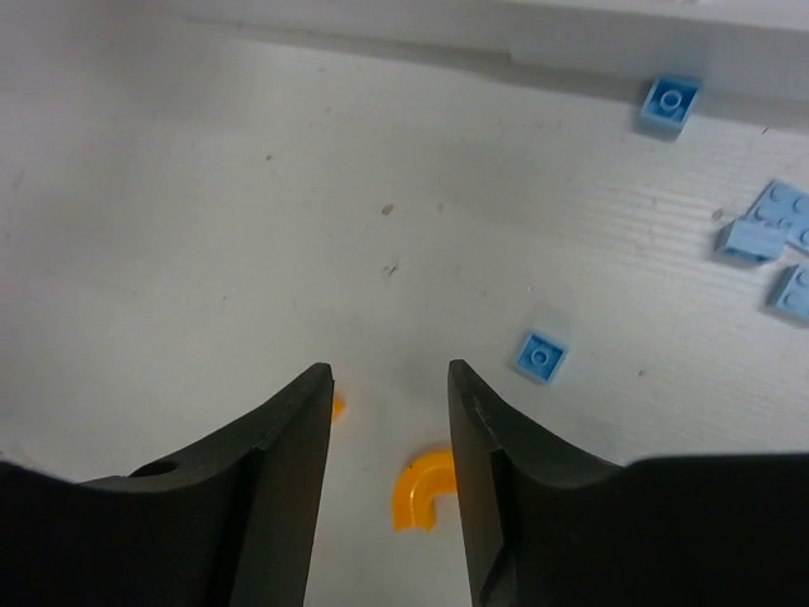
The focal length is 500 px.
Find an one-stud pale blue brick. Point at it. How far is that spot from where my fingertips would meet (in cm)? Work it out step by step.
Where the fingertips would meet: pixel (389, 371), depth ≈ 14.9 cm
One-stud pale blue brick: pixel (540, 357), depth ≈ 19.3 cm
Forward = object depth − fingertip depth = 19.3 − 14.9 = 4.4 cm
Right of the fingertips ≈ 5.7 cm
Down from the fingertips ≈ 0.0 cm
Distance = √(forward² + right² + down²) = √(4.4² + 5.7² + 0.0²) = 7.2 cm
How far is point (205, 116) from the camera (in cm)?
25.9
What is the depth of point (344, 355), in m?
0.227
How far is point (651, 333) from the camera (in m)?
0.185
